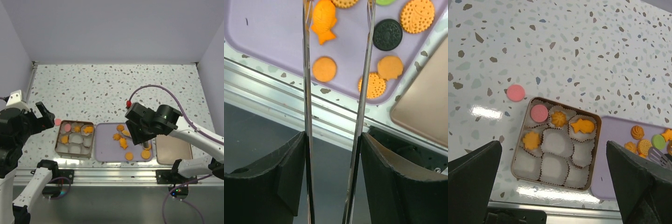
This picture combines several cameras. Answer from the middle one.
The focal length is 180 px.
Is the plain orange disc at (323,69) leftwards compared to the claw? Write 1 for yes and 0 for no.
1
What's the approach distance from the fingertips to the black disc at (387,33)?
18.8 centimetres.
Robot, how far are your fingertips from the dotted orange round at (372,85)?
19.5 centimetres.
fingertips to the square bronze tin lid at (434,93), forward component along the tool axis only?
16.1 centimetres.
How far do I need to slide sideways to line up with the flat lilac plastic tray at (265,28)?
11.1 centimetres left.
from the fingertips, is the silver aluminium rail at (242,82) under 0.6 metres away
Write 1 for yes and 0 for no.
1
